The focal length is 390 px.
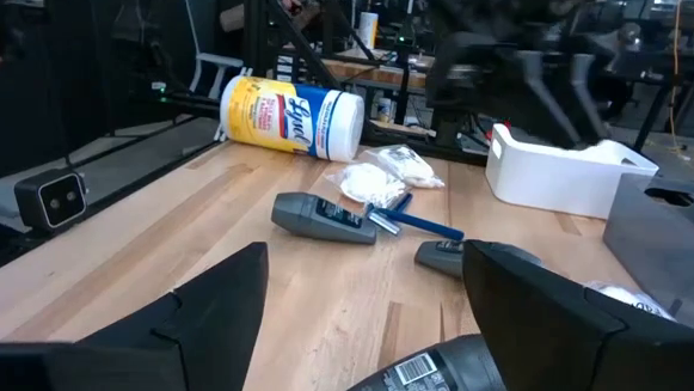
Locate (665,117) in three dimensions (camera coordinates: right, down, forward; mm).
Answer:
(3025, -737, 3740)

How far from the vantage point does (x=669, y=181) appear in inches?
18.45

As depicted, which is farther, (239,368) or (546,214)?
(546,214)

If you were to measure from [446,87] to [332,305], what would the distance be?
196 mm

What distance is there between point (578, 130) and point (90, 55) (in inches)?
123.47

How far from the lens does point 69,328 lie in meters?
0.27

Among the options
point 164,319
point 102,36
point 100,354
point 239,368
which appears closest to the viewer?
point 100,354

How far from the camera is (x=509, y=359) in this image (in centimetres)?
8.6

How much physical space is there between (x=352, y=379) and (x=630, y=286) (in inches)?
12.53

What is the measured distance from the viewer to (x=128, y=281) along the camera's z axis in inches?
12.57

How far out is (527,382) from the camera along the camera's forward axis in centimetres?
8.0

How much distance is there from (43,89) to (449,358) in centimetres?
288.4

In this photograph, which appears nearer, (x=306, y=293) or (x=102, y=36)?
(x=306, y=293)

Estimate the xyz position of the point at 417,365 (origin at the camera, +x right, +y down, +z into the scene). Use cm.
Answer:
(4.3, 10.4, 23.9)

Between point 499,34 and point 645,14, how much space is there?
13.975 feet

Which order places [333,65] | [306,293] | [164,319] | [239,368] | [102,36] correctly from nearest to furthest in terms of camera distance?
[164,319] → [239,368] → [306,293] → [333,65] → [102,36]

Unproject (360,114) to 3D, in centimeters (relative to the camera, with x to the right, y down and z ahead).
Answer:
(2.0, -12.6, 60.5)

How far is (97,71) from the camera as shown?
8.781ft

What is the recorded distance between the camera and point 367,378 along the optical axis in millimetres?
245

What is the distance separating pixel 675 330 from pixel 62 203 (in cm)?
43.8

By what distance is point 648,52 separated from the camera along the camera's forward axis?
349.6 cm

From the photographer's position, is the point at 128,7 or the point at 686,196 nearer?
the point at 686,196

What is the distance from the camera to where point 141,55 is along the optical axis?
736 mm
